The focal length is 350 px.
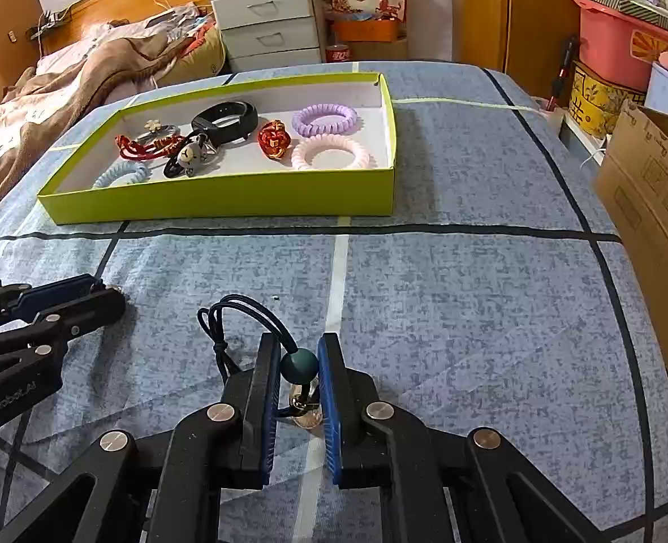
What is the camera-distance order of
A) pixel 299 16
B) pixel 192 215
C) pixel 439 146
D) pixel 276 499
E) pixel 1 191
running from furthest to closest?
pixel 299 16, pixel 1 191, pixel 439 146, pixel 192 215, pixel 276 499

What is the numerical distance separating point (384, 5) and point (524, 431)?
164.9 cm

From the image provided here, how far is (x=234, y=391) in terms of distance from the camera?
0.288 ft

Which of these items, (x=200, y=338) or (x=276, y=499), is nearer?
(x=276, y=499)

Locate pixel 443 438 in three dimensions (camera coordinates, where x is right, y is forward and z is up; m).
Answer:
(0.028, 0.077, -0.041)

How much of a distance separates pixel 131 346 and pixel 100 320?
2.1 centimetres

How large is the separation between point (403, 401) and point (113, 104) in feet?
1.786

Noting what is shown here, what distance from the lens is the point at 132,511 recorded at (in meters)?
0.051

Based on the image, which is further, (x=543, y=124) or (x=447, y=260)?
(x=543, y=124)

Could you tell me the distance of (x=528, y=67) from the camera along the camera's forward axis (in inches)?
30.99

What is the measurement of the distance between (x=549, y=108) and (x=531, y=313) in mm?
1014

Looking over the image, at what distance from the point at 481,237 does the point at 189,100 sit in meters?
0.287

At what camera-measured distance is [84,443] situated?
0.384ft

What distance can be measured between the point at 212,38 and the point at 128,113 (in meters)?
1.122

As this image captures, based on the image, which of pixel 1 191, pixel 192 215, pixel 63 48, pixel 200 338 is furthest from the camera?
pixel 63 48

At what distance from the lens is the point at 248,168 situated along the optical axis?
0.772ft

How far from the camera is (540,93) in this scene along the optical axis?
2.747 ft

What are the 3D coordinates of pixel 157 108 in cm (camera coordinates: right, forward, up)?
(-17.7, 29.4, 16.6)

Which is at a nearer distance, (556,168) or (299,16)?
(556,168)

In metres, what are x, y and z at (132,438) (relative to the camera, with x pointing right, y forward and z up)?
(-0.045, 0.063, -0.039)

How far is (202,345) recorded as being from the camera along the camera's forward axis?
0.154m

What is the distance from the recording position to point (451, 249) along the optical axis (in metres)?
0.176

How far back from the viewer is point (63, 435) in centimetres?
11.8
